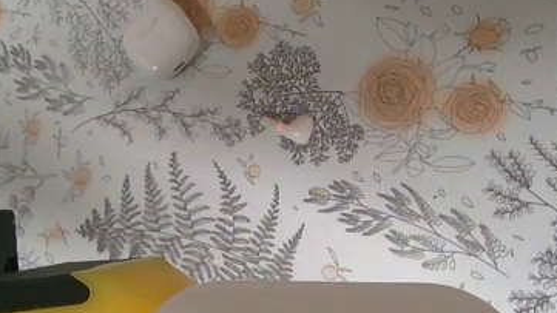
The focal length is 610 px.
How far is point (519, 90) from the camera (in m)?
0.302
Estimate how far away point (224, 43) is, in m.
0.375
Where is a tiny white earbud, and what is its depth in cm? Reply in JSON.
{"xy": [298, 130], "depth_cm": 34.4}
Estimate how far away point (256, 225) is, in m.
0.353
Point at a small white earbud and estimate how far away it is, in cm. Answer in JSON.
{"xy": [161, 40], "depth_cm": 36.9}
